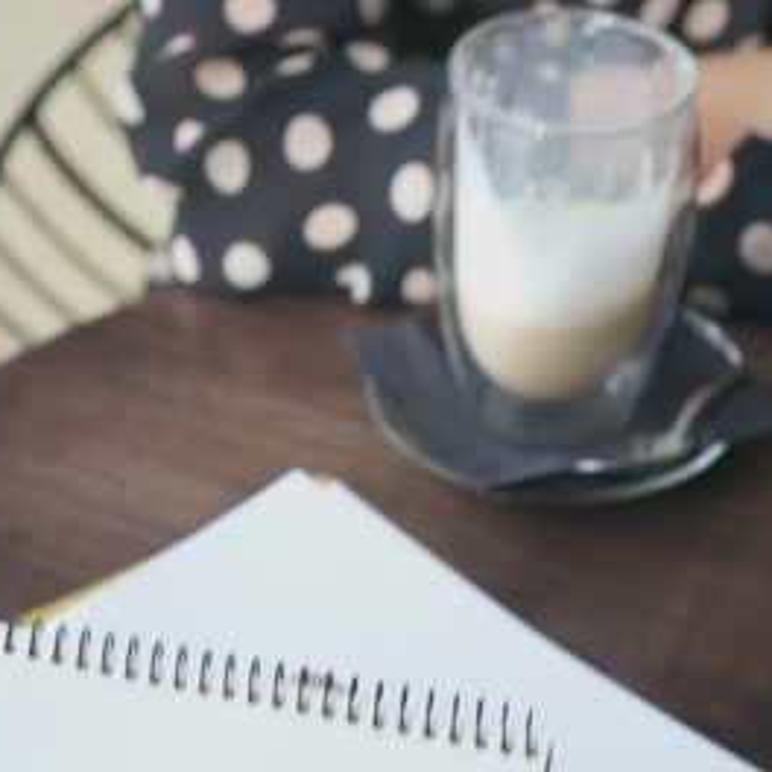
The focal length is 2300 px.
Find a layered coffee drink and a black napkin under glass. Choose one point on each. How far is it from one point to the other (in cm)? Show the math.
Layered coffee drink: at (551, 282), depth ≈ 77.7 cm
Black napkin under glass: at (498, 454), depth ≈ 78.6 cm
Gap in the image plane ≈ 6.1 cm
Depth gap = 78.6 − 77.7 = 0.9 cm
Total distance = √(gap in the image plane² + depth gap²) = √(6.1² + 0.9²) = 6.2 cm
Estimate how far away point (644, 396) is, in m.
0.819
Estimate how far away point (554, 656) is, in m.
0.710
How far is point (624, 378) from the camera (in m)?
0.810
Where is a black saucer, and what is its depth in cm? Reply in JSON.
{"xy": [577, 481], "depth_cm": 77.3}
